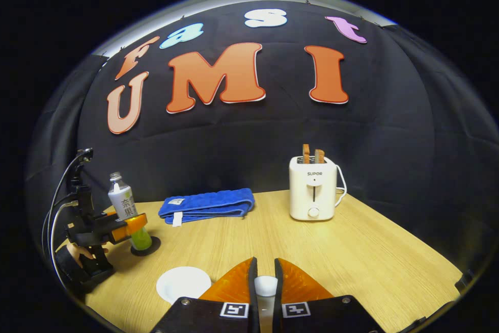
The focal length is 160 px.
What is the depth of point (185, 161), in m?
0.61
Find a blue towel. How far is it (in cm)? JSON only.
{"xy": [229, 203], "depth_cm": 54.6}
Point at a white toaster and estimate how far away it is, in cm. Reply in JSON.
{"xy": [313, 177], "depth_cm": 39.4}
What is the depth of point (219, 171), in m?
0.65
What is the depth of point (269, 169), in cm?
66.1
